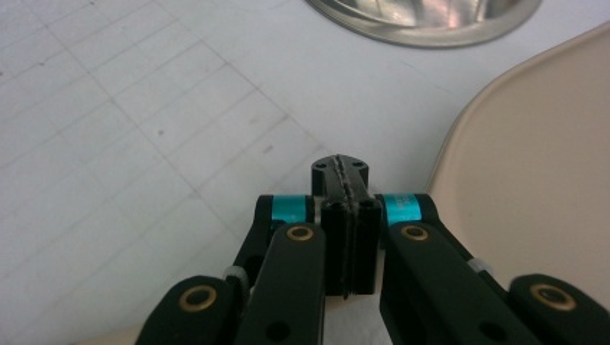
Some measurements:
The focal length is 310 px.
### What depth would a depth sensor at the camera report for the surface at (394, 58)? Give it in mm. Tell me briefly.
145 mm.

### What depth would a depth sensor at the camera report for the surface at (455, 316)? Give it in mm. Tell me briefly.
44 mm.

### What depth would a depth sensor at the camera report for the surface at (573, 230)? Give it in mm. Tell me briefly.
97 mm.

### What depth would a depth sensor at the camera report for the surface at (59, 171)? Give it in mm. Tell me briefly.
118 mm.

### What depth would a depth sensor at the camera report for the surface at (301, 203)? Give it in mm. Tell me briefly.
76 mm.

